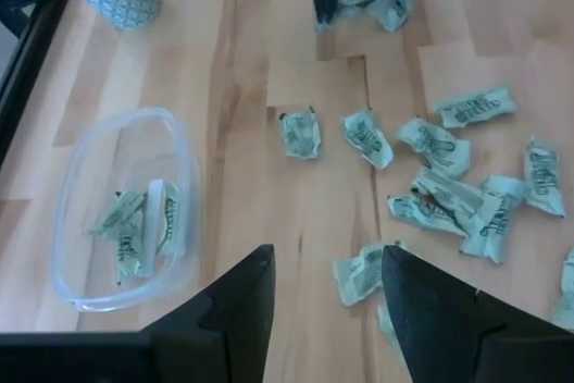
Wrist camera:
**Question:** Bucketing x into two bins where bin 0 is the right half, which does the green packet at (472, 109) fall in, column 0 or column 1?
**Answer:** Column 0

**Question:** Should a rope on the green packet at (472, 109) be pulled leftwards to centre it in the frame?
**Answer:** Yes

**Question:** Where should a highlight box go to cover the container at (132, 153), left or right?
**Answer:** Left

